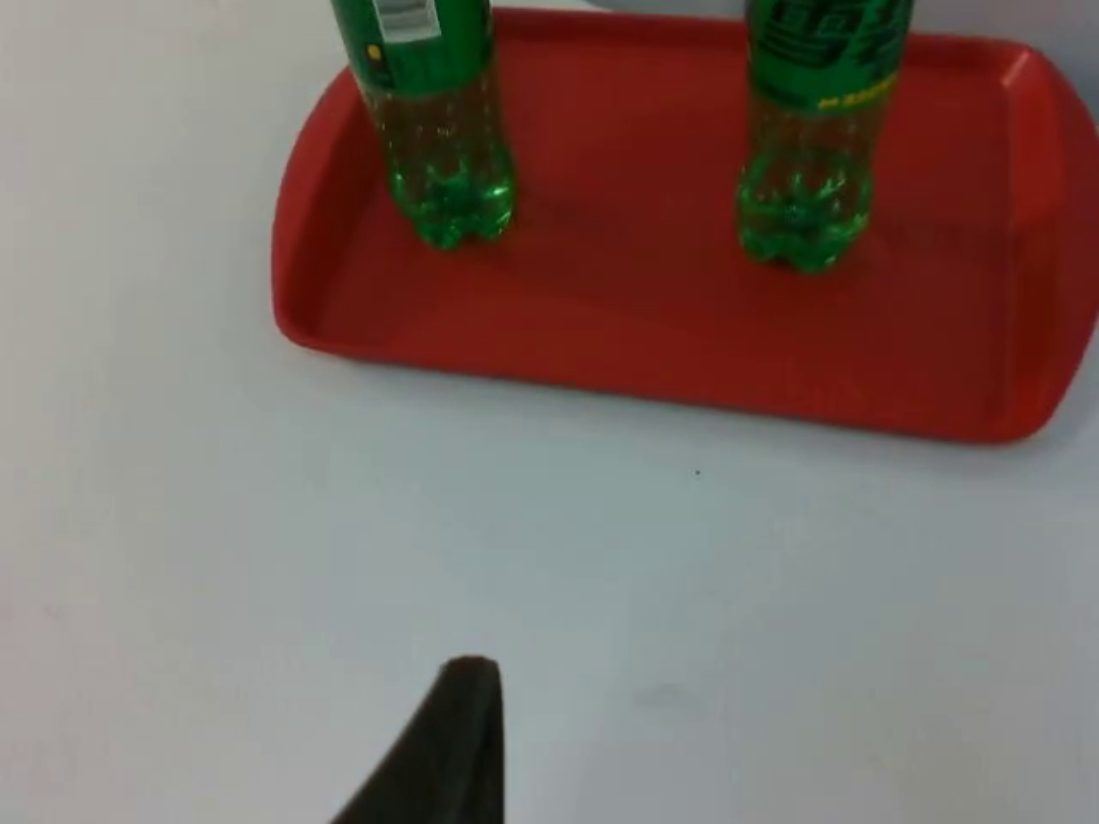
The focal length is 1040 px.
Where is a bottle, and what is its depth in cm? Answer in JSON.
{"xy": [421, 60], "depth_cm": 43.1}
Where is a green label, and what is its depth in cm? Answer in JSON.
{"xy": [821, 55], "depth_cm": 39.5}
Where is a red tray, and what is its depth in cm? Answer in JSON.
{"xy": [952, 327], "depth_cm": 47.3}
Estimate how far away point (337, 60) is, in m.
0.624
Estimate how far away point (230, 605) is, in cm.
43.3
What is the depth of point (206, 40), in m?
0.646
